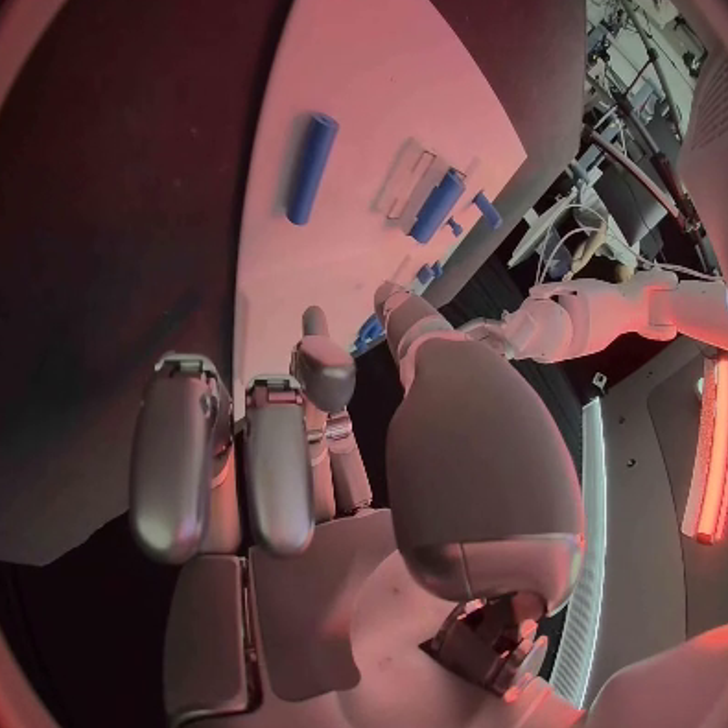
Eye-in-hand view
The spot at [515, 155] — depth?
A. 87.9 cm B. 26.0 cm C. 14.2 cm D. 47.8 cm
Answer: B.
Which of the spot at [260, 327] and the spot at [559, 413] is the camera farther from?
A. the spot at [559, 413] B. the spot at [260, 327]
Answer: A.
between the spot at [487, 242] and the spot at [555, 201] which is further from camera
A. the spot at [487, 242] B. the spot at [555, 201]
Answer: B.
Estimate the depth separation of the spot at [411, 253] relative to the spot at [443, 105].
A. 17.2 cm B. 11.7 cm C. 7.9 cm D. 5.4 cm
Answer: A.
